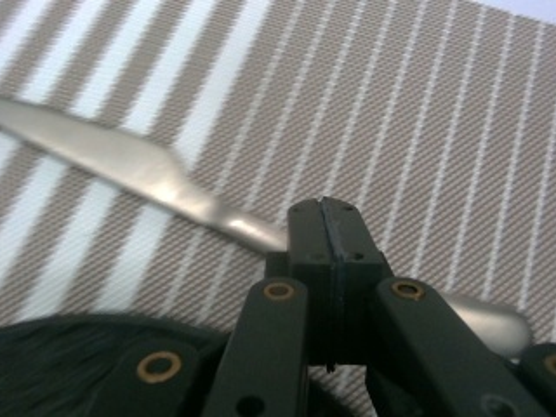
how far apart the silver butter knife at (117,160) and the black round dish at (28,365)
7.2 centimeters
Camera-to-point at (313,211) range?
10.2 centimeters
Depth-wise, the striped placemat at (454,122) or the black round dish at (28,365): which comes first?
The black round dish
i need the depth for the silver butter knife at (117,160)
14.2 centimeters
Checking: how far is the point at (555,117) from the striped placemat at (454,122)?
4.1 centimeters
Distance of the point at (242,172) from the lens?
14.2 centimeters
Depth reading at the point at (26,30)?
16.0 centimeters
